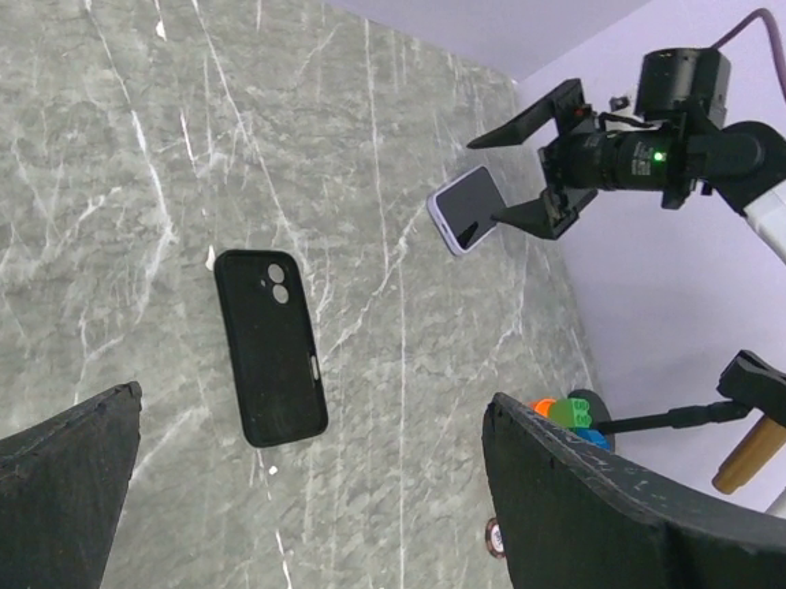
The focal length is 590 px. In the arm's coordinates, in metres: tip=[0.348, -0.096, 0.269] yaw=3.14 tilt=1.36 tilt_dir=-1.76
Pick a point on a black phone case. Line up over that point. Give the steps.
Black phone case: pixel (265, 324)
Spot straight below the gripper: (28, 496)
Offset right in the image ≈ 0.145 m
Offset up in the image ≈ 0.144 m
Image right, in the arm's axes = (cos(yaw), sin(yaw)) = (cos(3.14), sin(3.14)) = (-1.000, 0.002)
Image up, in the arm's axes = (-sin(yaw), cos(yaw)) = (-0.002, -1.000)
Move = offset right * image right + offset up * image up = 0.145 * (-1.000, 0.002) + 0.144 * (-0.002, -1.000) = (-0.145, -0.144) m
New position = tip + move = (0.348, -0.096) + (-0.145, -0.144) = (0.203, -0.240) m
Length of the move = sqrt((-0.145)^2 + (-0.144)^2) = 0.204 m
Lined up already (within 0.02 m)? 0.204 >= 0.02, so no
